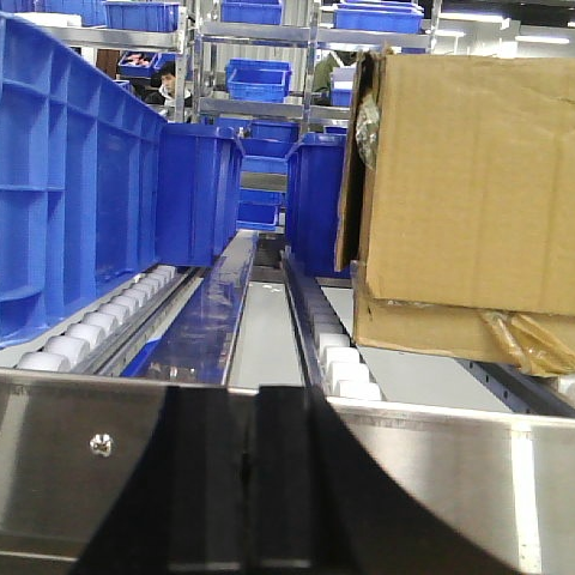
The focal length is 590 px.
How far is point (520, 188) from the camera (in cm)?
38.1
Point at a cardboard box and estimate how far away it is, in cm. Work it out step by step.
Location: (484, 224)
Endpoints: (480, 359), (487, 59)
Size in the image = sqrt((487 - 480)^2 + (359 - 59)^2) = 300 px
True size: about 19.4 cm
Depth = focal length * true size / size in the image = 590 * 19.4 / 300 = 38.2 cm
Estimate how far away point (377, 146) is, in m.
0.381
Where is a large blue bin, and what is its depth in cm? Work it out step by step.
Location: (316, 158)
Endpoints: (314, 133), (318, 275)
Size in the image = sqrt((318 - 314)^2 + (275 - 133)^2) = 142 px
True size: about 17.8 cm
Depth = focal length * true size / size in the image = 590 * 17.8 / 142 = 74.0 cm
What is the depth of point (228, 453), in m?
0.090
